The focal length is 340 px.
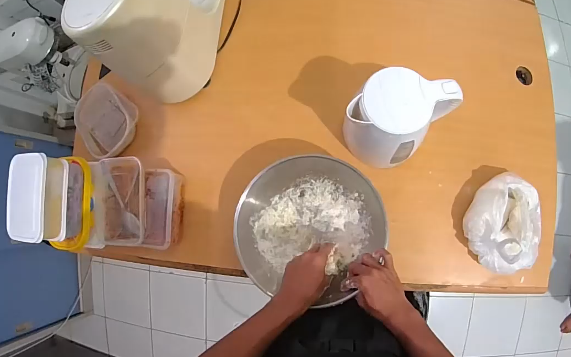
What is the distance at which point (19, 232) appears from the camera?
1.512 feet

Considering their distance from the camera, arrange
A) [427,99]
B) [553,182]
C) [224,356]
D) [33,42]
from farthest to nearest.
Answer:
[33,42] > [553,182] > [427,99] > [224,356]

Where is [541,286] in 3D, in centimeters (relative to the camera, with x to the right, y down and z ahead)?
(58.1, 22.5, 57.7)

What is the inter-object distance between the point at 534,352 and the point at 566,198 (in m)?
0.760

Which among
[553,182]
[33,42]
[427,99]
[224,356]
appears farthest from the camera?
[33,42]

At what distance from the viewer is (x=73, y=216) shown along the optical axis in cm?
56.2

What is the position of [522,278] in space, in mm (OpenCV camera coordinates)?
(524, 203, 590)

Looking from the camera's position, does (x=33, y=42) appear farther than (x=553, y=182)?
Yes

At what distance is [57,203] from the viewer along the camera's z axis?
52.0 cm

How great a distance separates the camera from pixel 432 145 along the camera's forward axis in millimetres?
647

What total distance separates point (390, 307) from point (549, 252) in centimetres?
45.6

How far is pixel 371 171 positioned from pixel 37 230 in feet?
2.075

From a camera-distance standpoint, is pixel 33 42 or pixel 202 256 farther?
pixel 33 42

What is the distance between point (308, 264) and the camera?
21.83 inches

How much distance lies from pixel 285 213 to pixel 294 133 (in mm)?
165

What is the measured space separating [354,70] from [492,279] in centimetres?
53.0

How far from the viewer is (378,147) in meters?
0.648

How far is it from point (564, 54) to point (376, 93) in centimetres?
169.0

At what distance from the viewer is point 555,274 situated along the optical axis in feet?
3.901

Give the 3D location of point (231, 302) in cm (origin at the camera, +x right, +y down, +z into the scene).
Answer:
(-24.0, 54.5, 141.8)

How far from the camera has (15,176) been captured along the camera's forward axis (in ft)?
1.541

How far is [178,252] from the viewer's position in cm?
69.9
